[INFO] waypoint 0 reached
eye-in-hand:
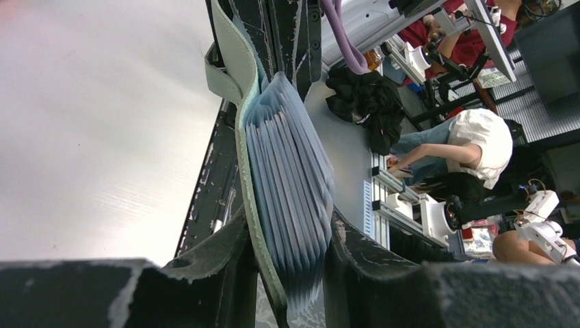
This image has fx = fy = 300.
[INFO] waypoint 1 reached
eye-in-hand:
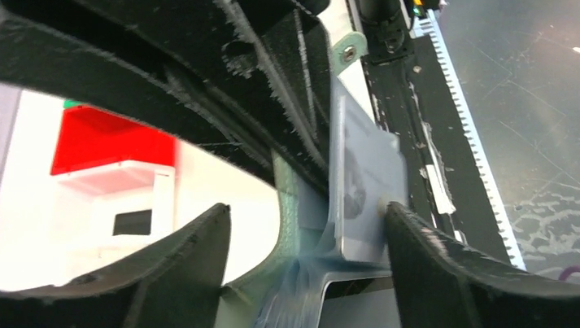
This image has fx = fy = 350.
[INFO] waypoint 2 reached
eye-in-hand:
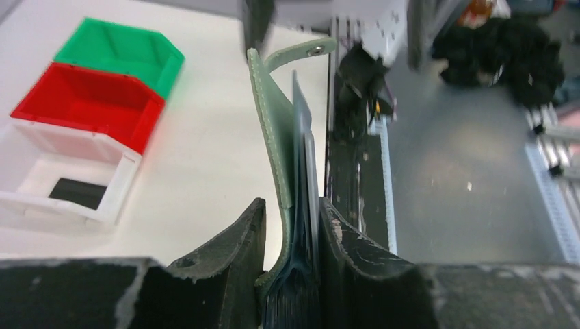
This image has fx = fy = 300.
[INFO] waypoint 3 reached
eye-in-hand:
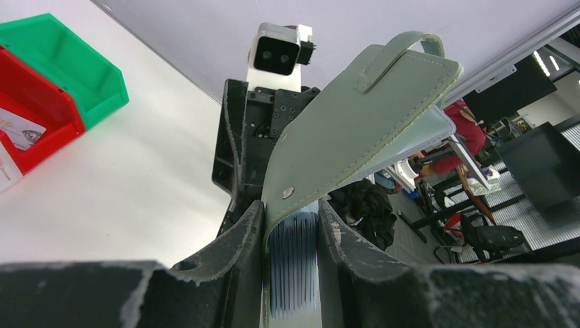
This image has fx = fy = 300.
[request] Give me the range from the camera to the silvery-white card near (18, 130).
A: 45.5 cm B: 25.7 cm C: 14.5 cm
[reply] A
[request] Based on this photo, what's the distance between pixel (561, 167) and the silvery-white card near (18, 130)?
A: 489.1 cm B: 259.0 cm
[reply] A
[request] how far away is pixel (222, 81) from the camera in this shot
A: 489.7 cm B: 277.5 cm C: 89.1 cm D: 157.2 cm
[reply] C
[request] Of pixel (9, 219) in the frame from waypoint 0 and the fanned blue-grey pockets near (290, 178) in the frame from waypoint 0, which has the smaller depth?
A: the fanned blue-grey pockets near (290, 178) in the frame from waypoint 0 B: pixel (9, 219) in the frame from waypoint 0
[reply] A
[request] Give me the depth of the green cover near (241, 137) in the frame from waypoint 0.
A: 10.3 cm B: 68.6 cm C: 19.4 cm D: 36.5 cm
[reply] A
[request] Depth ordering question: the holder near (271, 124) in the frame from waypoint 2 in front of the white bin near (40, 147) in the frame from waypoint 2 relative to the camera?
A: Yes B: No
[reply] A
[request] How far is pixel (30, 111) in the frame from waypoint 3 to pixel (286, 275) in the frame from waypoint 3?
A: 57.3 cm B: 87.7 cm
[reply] A
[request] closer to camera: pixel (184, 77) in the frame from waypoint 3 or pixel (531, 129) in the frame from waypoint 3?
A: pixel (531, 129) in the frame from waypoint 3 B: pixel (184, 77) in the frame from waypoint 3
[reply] B
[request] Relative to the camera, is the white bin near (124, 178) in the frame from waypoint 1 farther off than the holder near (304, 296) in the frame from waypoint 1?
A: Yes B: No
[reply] A
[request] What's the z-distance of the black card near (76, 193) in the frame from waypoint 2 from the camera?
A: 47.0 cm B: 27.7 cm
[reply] A
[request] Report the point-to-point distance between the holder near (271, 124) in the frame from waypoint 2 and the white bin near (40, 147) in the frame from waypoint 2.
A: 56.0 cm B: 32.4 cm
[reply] A
